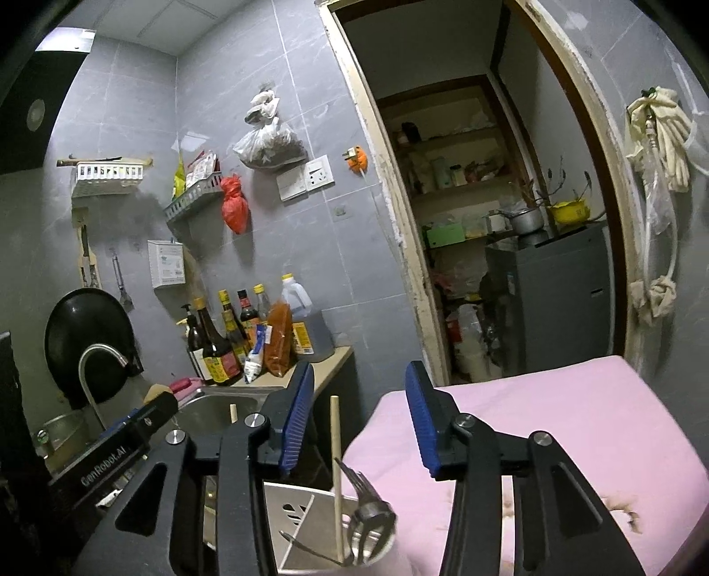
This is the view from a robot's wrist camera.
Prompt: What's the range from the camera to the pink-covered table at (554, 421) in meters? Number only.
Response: 0.26

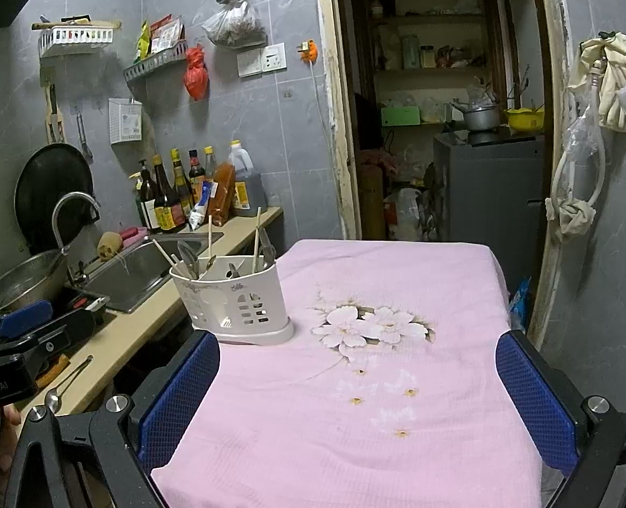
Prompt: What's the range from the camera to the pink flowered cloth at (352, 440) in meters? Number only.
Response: 0.32

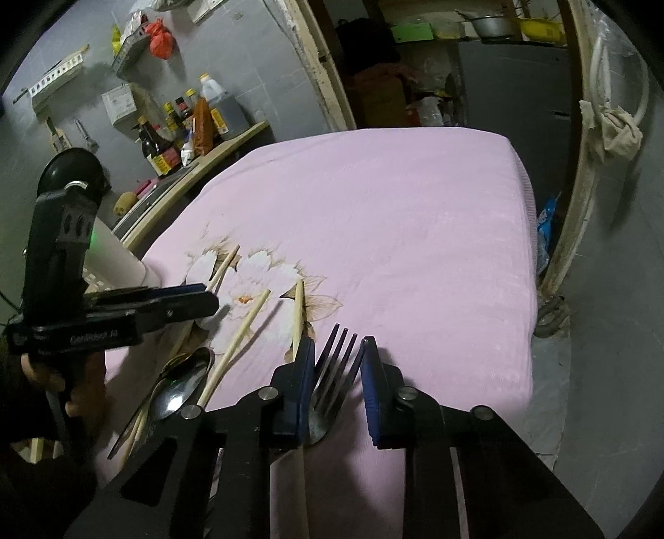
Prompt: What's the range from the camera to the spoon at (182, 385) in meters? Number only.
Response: 0.14

